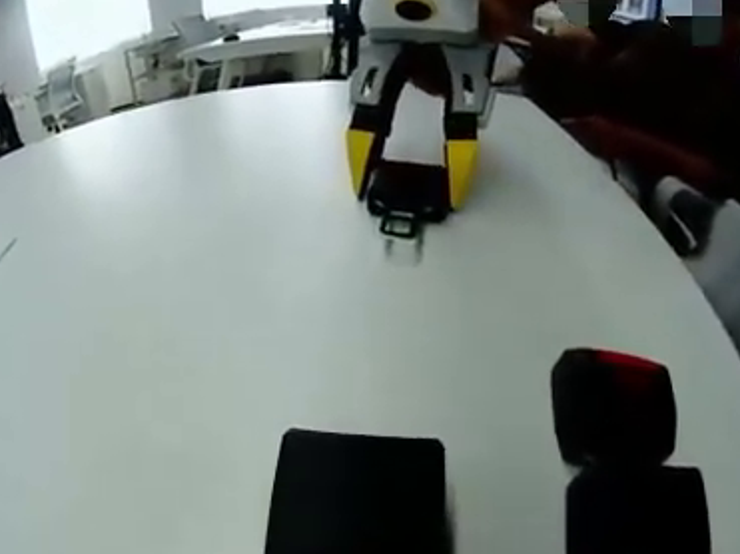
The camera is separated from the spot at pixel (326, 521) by 91 mm.
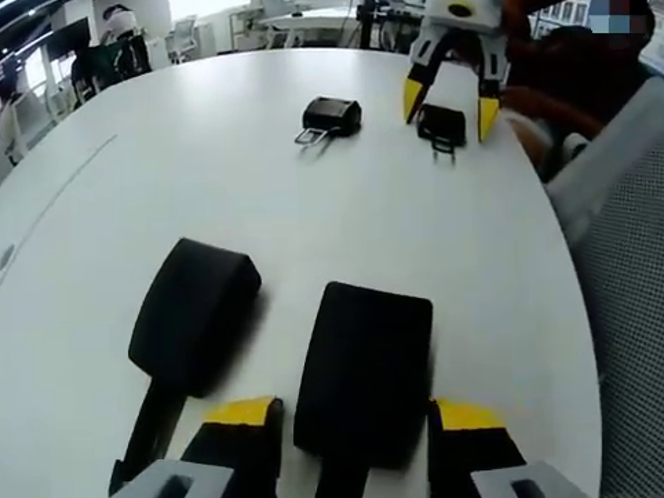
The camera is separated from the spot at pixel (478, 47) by 237 mm.
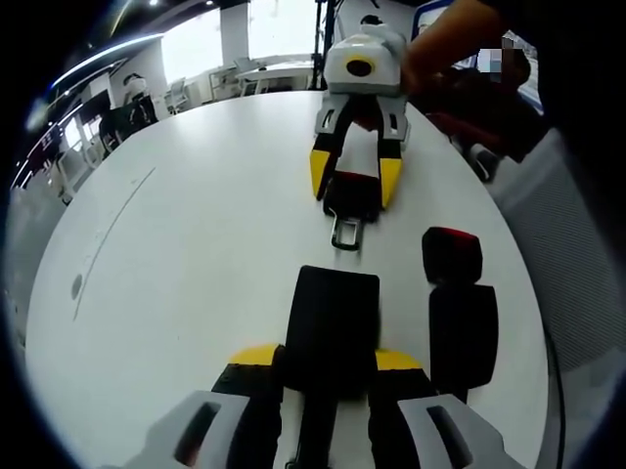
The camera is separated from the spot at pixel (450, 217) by 199 mm.
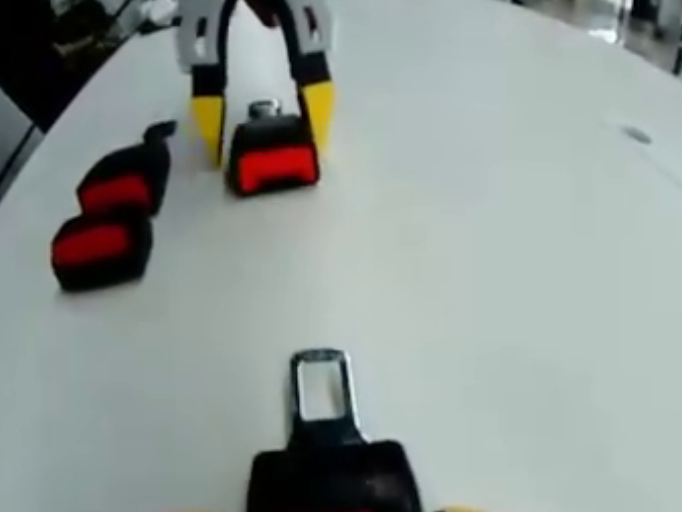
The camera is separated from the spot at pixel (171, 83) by 458 mm.
